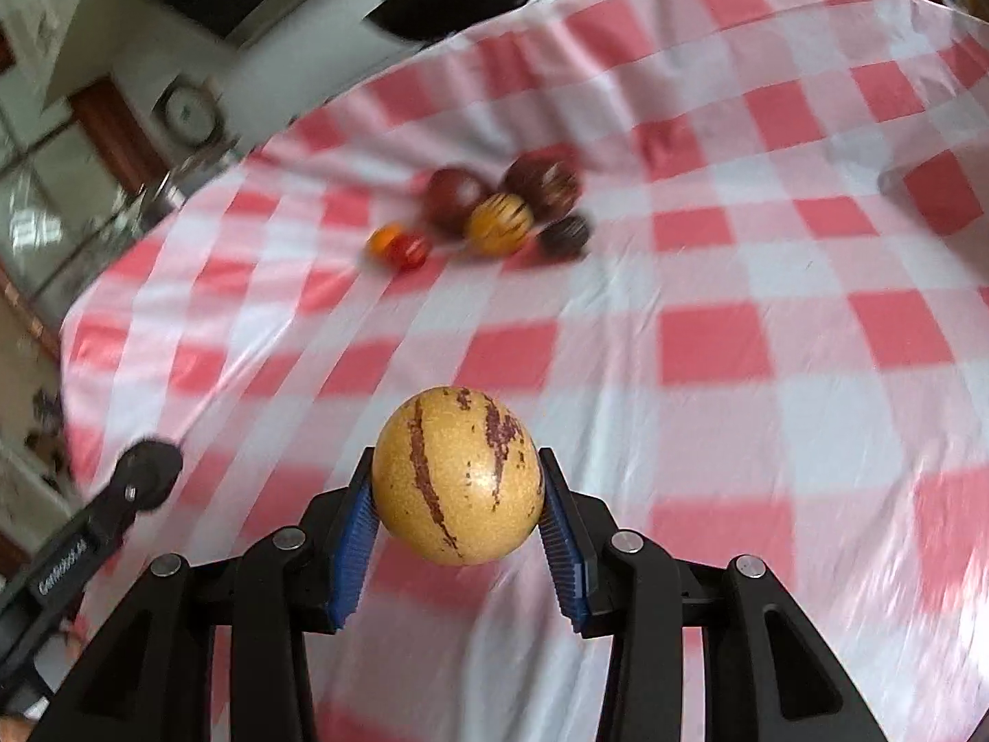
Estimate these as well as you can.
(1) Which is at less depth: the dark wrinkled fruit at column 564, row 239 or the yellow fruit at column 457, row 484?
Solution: yellow fruit
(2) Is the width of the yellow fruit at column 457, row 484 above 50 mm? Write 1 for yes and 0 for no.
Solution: 0
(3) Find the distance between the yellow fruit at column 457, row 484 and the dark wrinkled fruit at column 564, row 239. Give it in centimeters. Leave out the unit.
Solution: 21
